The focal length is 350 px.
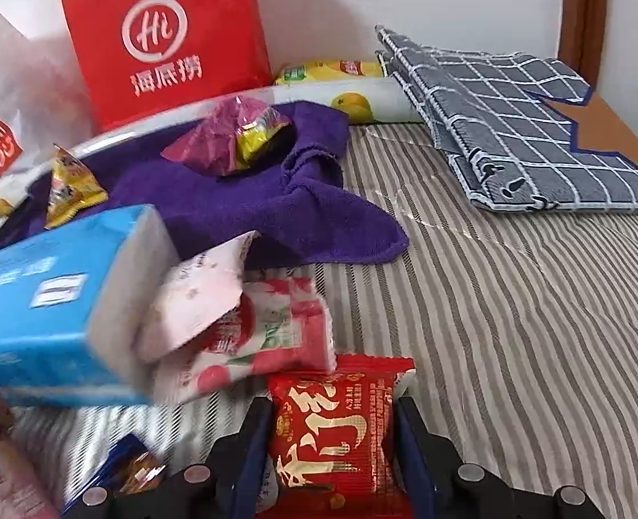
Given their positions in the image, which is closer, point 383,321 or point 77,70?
point 383,321

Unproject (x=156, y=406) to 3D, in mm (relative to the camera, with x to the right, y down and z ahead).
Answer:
(-73, 62, 134)

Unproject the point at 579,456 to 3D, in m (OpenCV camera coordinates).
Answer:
(0.102, 0.072, 0.093)

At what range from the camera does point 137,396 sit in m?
0.12

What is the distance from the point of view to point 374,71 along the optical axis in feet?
1.36

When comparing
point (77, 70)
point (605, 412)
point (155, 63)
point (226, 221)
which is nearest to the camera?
point (605, 412)

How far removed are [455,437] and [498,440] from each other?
0.70 inches

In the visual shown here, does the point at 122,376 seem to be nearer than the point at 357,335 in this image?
Yes

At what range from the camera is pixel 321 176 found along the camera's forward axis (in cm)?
20.7

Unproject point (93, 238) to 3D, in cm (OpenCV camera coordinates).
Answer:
(-10.2, -1.4, 13.7)

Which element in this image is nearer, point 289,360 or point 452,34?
point 289,360

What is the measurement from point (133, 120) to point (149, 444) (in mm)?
412

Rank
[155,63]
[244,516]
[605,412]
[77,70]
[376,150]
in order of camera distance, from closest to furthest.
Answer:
[244,516]
[605,412]
[376,150]
[155,63]
[77,70]

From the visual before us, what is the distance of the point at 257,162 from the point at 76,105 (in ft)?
1.14

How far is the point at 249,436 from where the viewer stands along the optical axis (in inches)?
3.42

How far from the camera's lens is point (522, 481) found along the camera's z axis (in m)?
0.09

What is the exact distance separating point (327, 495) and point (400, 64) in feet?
1.16

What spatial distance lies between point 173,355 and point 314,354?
55 millimetres

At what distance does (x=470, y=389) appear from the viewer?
0.13 metres

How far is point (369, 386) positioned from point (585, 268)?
0.543 feet

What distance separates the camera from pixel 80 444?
0.12m

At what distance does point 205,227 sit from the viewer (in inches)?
7.00

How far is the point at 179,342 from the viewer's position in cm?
11.8
